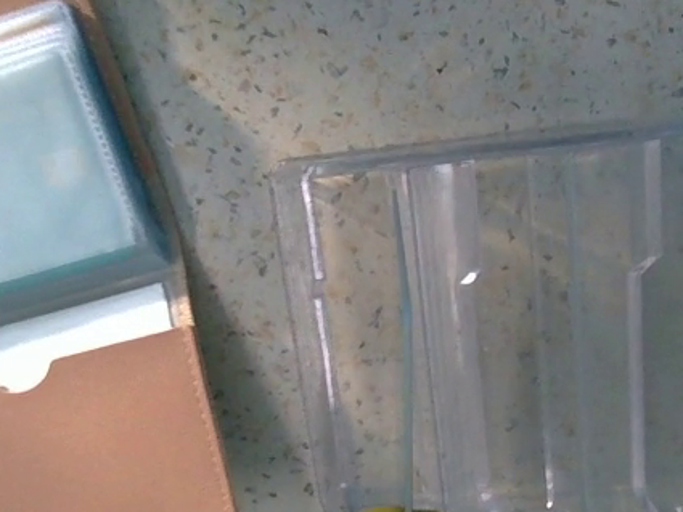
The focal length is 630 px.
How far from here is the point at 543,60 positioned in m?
0.162

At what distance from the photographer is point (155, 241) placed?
0.572ft

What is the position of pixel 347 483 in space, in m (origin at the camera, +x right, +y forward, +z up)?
(0.002, 0.188, -0.070)

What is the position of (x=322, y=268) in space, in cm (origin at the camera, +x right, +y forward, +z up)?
(-0.5, 17.8, -0.4)

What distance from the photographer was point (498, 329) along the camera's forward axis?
0.573 feet

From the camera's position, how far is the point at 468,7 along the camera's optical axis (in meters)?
0.163

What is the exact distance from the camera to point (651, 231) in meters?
0.164

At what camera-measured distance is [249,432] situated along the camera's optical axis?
0.191 meters

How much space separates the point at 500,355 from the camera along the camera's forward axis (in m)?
0.176

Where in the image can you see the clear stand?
(609, 366)

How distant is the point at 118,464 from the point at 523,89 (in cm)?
14.9

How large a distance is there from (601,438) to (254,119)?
0.134 metres

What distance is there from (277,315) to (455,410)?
0.193 ft

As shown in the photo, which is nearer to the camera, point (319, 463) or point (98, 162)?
point (98, 162)

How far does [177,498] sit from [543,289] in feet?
0.381

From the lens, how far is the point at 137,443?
0.175 metres
